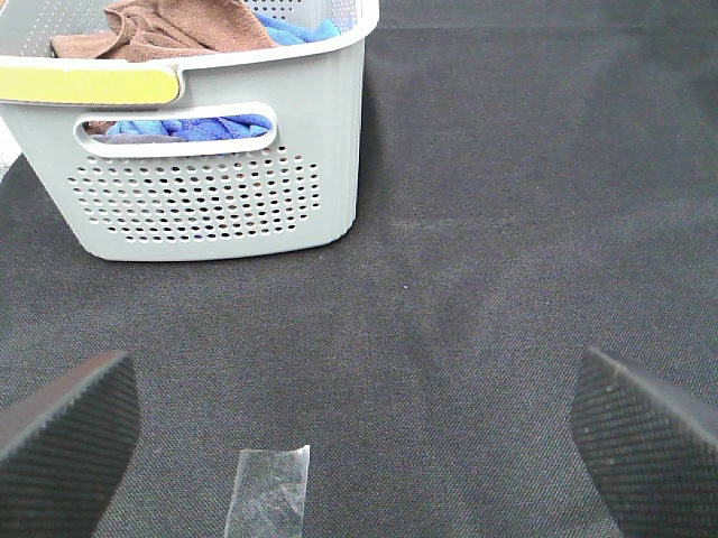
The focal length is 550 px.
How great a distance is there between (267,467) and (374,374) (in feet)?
0.300

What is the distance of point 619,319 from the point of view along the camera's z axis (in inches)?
16.24

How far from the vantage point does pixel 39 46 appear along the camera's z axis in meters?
0.428

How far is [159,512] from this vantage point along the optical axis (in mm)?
326

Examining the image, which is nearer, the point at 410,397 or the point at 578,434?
the point at 578,434

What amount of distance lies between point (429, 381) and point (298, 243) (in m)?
0.152

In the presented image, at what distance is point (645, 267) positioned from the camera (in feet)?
1.461

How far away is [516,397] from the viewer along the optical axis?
14.64 inches

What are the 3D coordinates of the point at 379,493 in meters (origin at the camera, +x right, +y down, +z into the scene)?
(0.014, 0.149, 0.332)

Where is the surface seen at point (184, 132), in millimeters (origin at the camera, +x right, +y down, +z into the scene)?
(-131, -85, 421)

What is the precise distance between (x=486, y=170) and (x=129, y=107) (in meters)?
0.323

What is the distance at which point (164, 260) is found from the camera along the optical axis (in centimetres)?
44.6

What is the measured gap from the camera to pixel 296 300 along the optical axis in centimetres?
42.5

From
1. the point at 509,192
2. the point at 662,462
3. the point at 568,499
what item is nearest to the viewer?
the point at 662,462

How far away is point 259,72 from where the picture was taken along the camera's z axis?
1.043 ft

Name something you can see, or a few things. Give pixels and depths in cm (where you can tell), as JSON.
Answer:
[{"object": "black cloth", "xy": [505, 224], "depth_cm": 47.6}, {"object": "towel", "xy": [168, 27], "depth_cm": 48.4}, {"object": "basket", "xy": [224, 191], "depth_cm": 39.4}, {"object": "blue cloth", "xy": [178, 126]}]

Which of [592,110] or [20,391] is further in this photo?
[592,110]

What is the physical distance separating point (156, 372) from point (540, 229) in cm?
32.4
